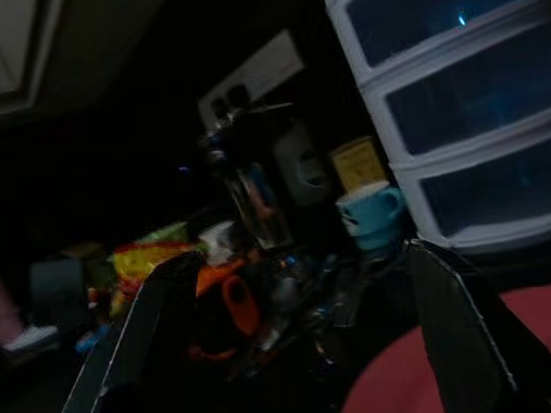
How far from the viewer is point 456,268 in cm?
8.6

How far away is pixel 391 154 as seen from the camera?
518 mm

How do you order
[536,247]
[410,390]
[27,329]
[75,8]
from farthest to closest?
[27,329]
[75,8]
[536,247]
[410,390]

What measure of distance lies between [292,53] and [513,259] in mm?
486

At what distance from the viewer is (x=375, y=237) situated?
586 mm

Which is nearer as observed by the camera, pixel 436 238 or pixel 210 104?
pixel 436 238

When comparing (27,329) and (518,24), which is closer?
(518,24)

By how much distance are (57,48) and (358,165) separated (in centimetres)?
63.5

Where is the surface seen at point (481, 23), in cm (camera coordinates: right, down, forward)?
(19.1, -17.0, 40.5)

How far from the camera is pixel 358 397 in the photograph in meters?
0.292

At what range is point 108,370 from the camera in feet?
0.226

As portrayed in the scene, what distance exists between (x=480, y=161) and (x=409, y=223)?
0.150 metres

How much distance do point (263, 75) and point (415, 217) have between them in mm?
428

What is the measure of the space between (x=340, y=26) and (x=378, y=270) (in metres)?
0.292

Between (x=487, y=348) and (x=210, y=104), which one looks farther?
(x=210, y=104)

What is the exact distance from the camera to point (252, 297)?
536 mm

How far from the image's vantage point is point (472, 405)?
77 mm

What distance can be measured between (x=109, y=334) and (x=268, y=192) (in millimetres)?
691

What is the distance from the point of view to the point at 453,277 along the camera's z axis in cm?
8.4

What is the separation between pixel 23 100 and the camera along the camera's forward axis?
106.4cm

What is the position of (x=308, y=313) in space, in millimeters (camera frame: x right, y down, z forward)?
(37, 121, 503)

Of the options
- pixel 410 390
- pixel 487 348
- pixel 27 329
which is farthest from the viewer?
pixel 27 329

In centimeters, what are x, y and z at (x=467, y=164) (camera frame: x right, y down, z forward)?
(19.9, -4.3, 45.6)
